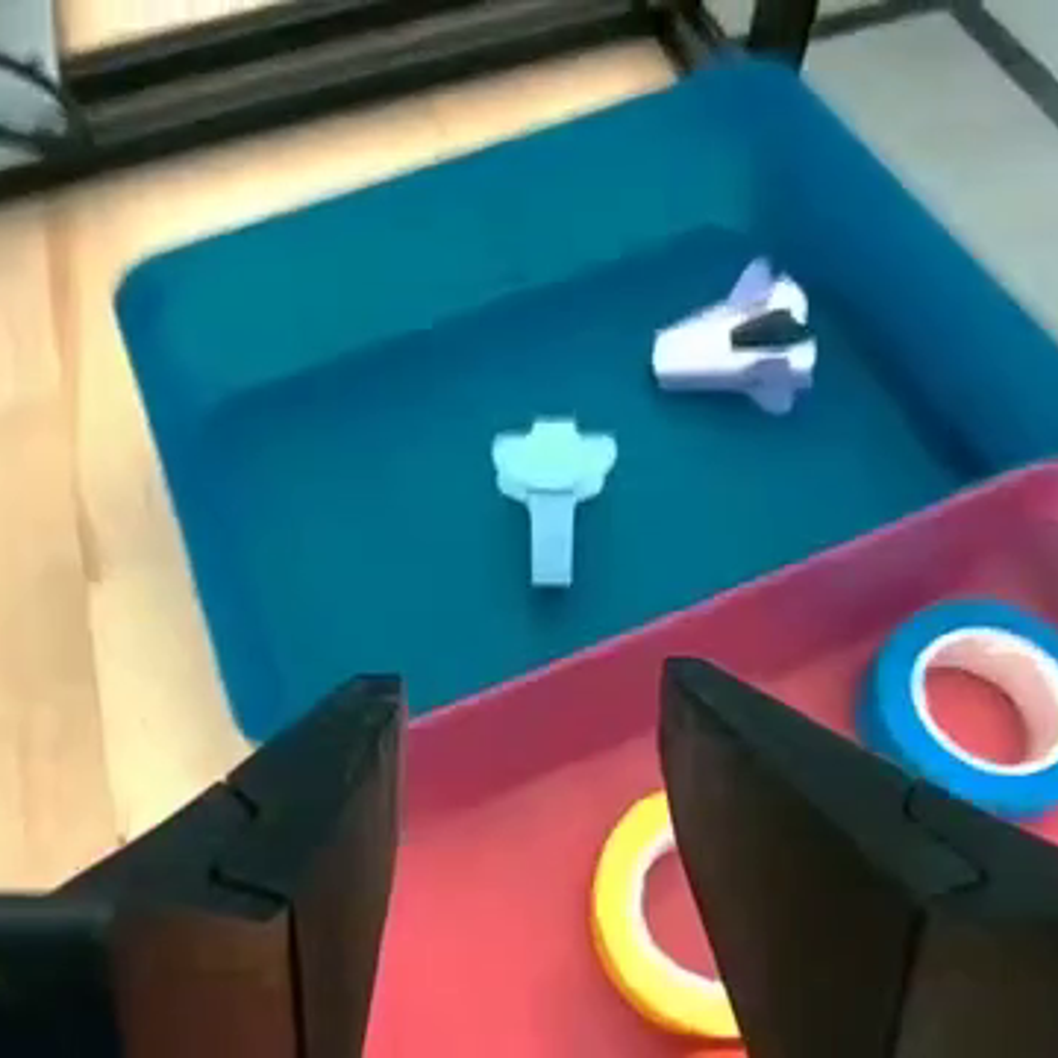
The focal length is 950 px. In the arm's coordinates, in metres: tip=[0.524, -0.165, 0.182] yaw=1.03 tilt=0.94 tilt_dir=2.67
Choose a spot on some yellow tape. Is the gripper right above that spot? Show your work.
Yellow tape: at (624, 889)
Going straight down, the gripper lands at: (537, 954)
Error right in the image ~ 0.023 m
Error up in the image ~ 0.010 m
Image right, in the arm's axes = (cos(yaw), sin(yaw)) = (cos(1.03), sin(1.03)) = (0.515, 0.857)
Image up, in the arm's axes = (-sin(yaw), cos(yaw)) = (-0.857, 0.515)
Move = error right * image right + error up * image up = 0.023 * (0.515, 0.857) + 0.010 * (-0.857, 0.515) = (0.003, 0.025) m
New position = tip + move = (0.524, -0.165) + (0.003, 0.025) = (0.527, -0.140) m
Length of the move = sqrt(0.003**2 + 0.025**2) = 0.025 m
Lined up (within 0.02 m)? 0.025 >= 0.02, so no
